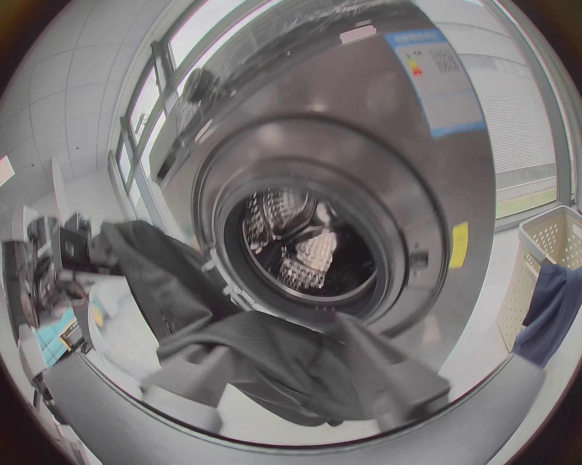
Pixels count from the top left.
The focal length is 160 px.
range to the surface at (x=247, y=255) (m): 0.383
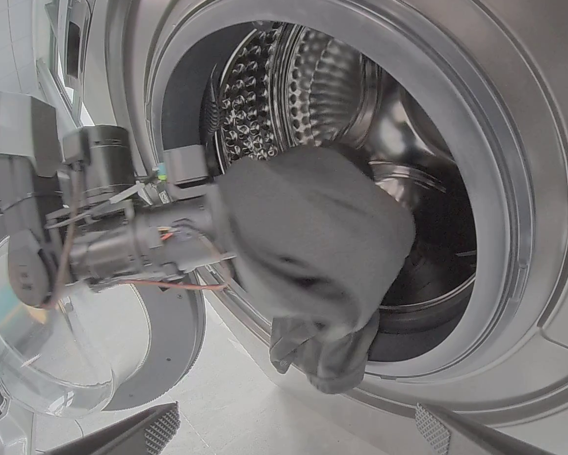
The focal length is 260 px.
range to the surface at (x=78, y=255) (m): 0.176
